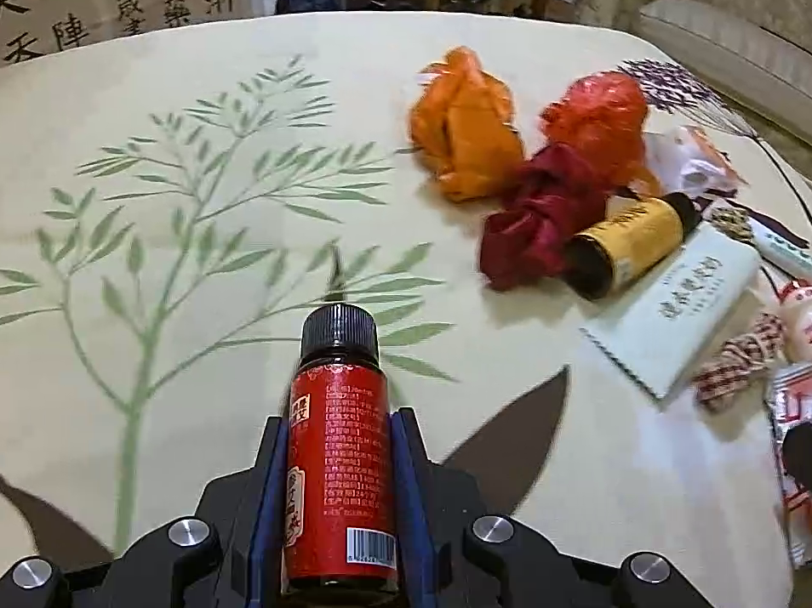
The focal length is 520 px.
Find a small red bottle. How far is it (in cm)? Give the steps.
Pixel: (339, 478)
Edges: (288, 456), (388, 452)
Span in the image = sqrt((388 - 288)^2 + (456 - 452)^2) = 100 px
Physical span: about 2.1 cm
Distance = focal length * physical span / span in the image = 520 * 2.1 / 100 = 10.9 cm
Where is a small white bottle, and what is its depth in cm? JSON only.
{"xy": [774, 248], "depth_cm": 17.5}
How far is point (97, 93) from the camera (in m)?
0.317
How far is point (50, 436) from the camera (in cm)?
14.0
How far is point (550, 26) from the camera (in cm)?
39.0
